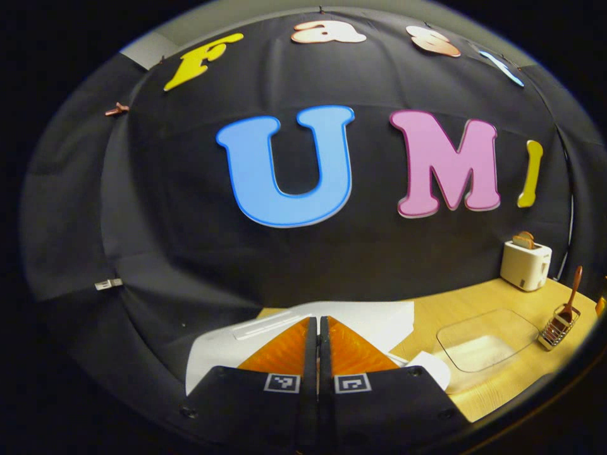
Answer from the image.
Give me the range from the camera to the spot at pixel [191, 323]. Its depth is about 54.7 cm.
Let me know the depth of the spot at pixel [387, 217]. 46.9 cm, roughly.
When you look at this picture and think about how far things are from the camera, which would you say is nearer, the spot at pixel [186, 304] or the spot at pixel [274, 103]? Looks like the spot at pixel [274, 103].
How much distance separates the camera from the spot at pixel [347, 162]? About 44.2 cm.
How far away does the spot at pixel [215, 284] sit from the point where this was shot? It's about 55.6 cm away.
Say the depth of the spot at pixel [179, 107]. Maybe 44.4 cm.
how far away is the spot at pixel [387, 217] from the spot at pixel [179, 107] About 73.4 cm.
